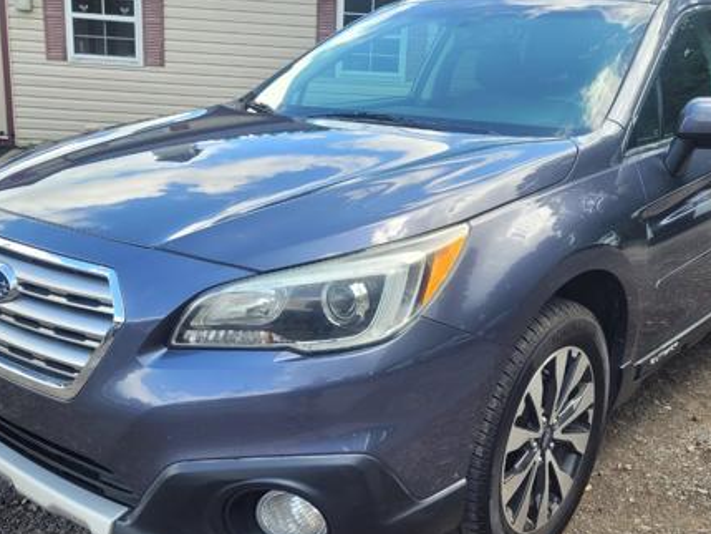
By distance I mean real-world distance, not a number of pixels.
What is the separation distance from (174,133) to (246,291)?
1268 mm

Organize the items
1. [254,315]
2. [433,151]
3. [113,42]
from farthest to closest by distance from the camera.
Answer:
[113,42] > [433,151] > [254,315]

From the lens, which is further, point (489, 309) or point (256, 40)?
point (256, 40)

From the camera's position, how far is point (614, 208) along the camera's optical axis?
2671 mm

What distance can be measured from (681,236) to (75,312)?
82.1 inches

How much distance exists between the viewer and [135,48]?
493 inches

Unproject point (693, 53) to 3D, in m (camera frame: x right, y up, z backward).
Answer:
(1.31, 0.82, -3.39)

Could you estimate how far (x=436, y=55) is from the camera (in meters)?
3.63

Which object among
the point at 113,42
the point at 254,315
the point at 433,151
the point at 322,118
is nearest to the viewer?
the point at 254,315

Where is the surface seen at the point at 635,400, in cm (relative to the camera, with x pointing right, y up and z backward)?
(130, -62, -397)

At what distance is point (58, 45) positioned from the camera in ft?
40.2

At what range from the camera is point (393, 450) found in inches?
78.4

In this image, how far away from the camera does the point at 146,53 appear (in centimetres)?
1251

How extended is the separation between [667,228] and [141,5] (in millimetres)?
10738

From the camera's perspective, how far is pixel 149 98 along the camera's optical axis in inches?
500

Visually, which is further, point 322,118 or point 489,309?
point 322,118

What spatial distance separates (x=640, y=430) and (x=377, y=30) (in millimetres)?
2084

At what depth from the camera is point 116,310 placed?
202 centimetres

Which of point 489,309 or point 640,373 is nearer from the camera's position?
point 489,309

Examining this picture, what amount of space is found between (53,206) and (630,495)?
2197 mm

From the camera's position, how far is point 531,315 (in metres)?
2.29

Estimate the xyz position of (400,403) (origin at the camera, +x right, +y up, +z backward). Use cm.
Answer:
(10, -32, -199)

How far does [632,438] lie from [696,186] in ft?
3.60
